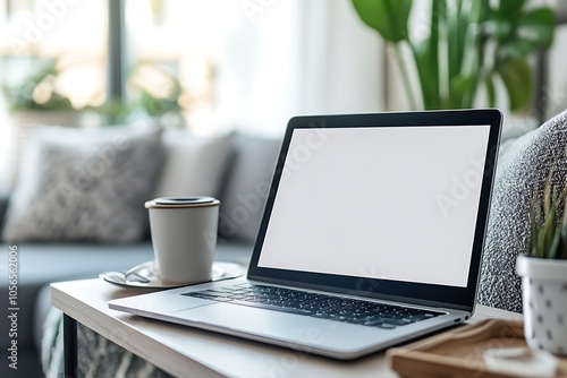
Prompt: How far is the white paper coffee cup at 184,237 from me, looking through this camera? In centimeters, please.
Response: 117.4 centimetres.

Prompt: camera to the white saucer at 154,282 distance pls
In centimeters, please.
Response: 117.1 centimetres.

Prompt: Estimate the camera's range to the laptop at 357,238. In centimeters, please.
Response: 110.6 centimetres.

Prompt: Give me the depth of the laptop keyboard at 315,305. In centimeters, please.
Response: 103.9 centimetres.

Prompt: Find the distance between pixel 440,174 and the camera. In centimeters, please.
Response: 106.9 centimetres.

